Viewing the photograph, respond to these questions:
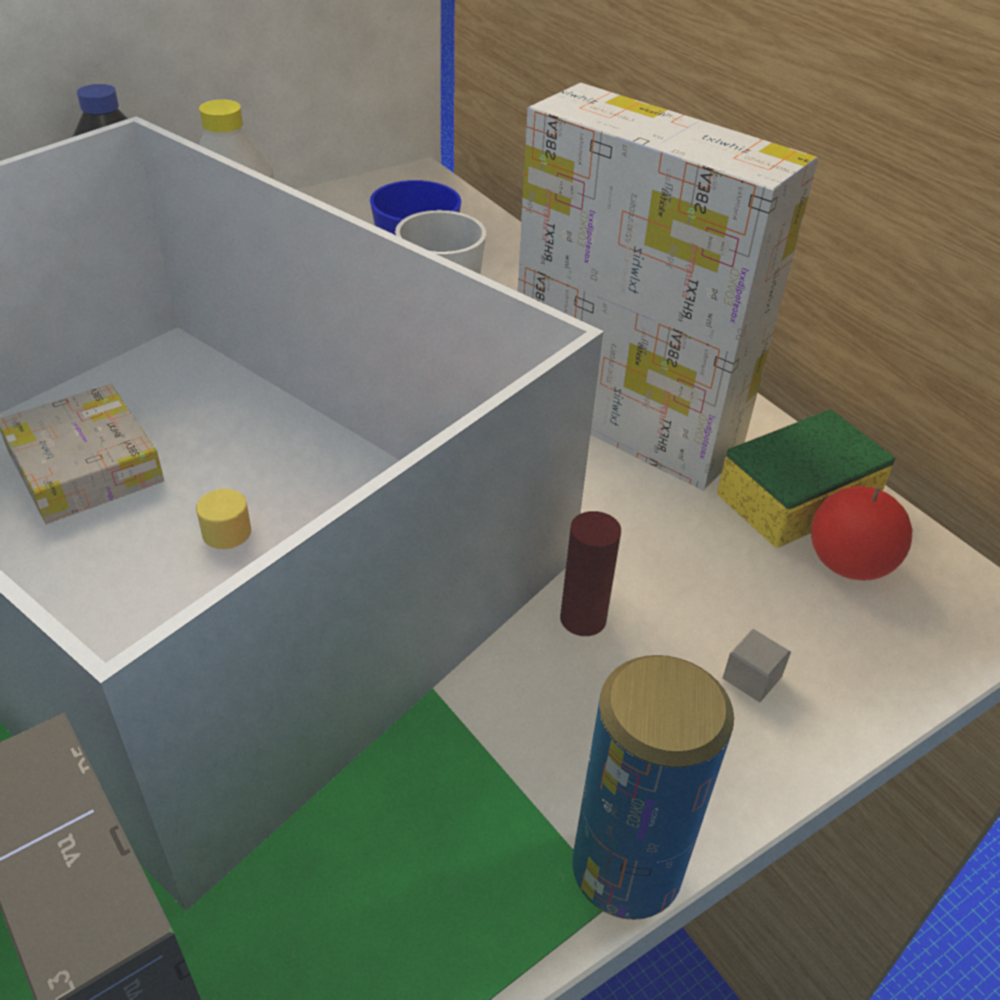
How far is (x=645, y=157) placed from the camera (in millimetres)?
583

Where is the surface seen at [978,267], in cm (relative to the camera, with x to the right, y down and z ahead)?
(30.0, -14.6, 63.0)

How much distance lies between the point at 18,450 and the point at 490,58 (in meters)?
0.61

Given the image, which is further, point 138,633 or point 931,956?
point 931,956

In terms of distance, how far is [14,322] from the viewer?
695 millimetres

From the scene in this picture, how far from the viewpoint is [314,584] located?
420 millimetres

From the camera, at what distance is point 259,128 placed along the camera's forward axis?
94.9cm

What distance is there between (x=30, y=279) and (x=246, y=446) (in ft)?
0.61

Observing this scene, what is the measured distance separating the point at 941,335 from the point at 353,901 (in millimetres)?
511

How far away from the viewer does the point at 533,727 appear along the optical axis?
54.4 centimetres

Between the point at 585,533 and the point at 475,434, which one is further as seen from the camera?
the point at 585,533

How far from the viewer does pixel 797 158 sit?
1.883 feet

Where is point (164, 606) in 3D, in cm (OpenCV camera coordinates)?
(-19.7, 6.3, 59.1)

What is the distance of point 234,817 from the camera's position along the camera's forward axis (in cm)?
45.6

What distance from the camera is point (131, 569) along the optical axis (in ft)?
2.01

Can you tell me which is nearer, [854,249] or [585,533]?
[585,533]

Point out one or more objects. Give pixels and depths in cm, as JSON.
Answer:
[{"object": "sponge", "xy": [799, 473], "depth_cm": 64.6}, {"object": "cylinder", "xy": [223, 518], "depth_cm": 61.2}]

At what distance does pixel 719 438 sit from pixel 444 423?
0.600 feet
